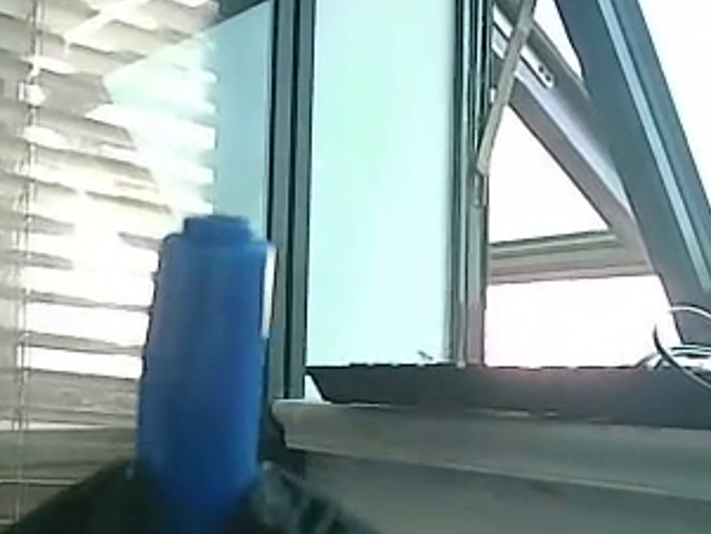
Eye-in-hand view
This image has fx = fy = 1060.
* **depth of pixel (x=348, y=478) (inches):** 26
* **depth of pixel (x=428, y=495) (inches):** 24
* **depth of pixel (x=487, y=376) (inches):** 21
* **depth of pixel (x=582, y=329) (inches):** 48
